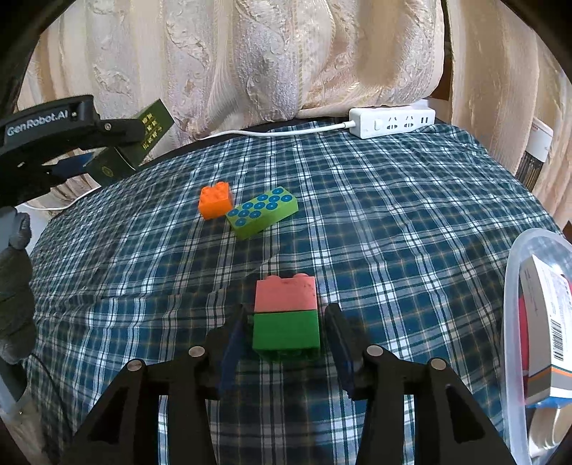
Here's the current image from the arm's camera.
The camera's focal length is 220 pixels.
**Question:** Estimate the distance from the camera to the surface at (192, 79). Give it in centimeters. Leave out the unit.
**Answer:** 27.5

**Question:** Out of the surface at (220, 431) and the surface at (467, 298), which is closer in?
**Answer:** surface at (220, 431)

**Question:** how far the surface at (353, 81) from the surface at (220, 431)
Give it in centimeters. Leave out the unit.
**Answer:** 47.6

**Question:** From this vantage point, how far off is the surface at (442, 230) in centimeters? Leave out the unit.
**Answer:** 15.6

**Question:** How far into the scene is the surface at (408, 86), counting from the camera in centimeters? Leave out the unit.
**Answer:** 21.5

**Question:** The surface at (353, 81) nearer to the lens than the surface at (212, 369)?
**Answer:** no

